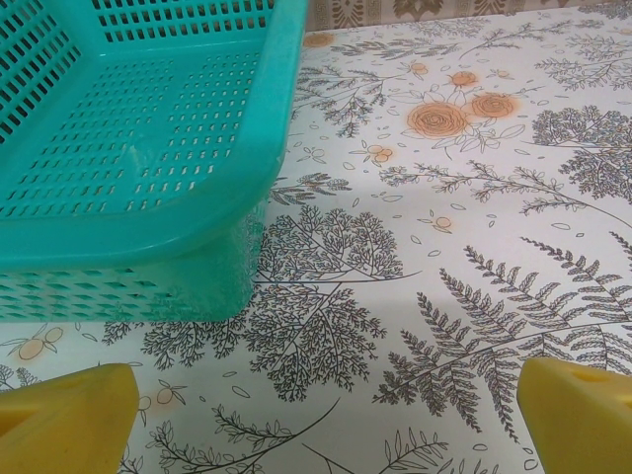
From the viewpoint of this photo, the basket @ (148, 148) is 0.274 m away.
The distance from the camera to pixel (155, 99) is 0.316 m.
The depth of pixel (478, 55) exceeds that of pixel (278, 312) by 0.125 m.
